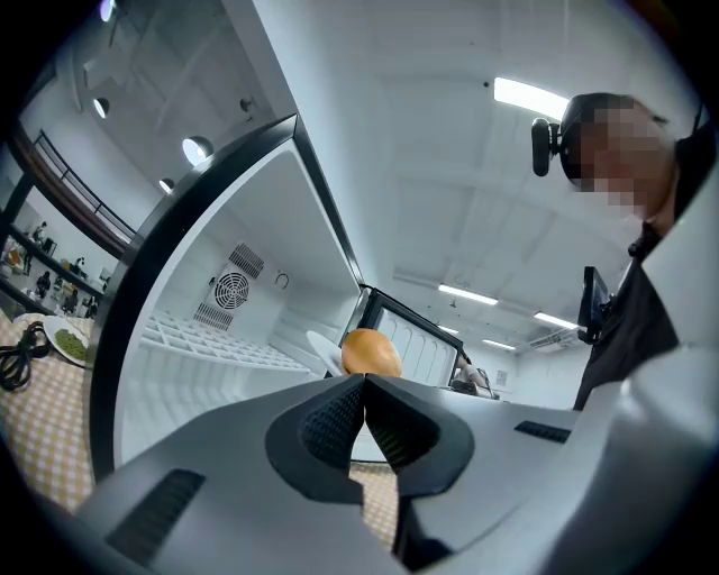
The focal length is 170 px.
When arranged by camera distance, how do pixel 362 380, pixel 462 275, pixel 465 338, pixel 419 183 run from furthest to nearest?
pixel 465 338, pixel 462 275, pixel 419 183, pixel 362 380

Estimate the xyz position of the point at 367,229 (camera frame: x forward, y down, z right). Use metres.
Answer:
(2.397, -0.869, 0.092)

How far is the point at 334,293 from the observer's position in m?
0.473

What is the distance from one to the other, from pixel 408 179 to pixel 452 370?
2.915 meters

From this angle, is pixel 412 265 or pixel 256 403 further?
pixel 412 265

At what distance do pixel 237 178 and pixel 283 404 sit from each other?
0.166m

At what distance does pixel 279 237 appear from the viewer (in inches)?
12.60

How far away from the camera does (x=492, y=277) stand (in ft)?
11.149

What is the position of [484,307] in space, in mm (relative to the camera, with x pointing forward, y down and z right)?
(4358, 539, 3635)

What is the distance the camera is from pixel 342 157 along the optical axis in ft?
4.592

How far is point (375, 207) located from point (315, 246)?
240.4 cm

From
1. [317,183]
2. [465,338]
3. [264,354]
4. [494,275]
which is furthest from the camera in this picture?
[465,338]

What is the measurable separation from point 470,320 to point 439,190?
453.8 cm

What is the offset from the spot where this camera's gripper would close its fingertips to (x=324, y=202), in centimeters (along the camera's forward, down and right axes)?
(11.2, -17.6, -6.1)

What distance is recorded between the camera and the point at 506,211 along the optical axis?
7.001ft

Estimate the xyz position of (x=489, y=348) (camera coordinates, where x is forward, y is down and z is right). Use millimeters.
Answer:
(5435, 2309, 4913)

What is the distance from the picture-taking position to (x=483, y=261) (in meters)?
3.161

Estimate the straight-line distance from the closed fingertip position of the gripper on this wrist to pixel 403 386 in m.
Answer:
0.027

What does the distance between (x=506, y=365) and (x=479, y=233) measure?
18.714 feet

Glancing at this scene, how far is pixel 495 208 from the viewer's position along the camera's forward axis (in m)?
2.191

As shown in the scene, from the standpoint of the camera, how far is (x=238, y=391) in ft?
1.203

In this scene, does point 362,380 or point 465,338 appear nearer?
point 362,380

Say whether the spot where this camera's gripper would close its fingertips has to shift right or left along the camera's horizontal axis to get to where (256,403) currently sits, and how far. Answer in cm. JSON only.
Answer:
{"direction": "left", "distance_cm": 5.7}

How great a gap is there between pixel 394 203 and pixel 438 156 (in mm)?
1143

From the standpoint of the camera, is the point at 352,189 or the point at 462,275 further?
the point at 462,275

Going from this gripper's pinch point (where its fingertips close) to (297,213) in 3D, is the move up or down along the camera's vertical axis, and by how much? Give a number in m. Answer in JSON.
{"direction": "up", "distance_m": 0.170}

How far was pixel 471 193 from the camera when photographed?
2219 mm
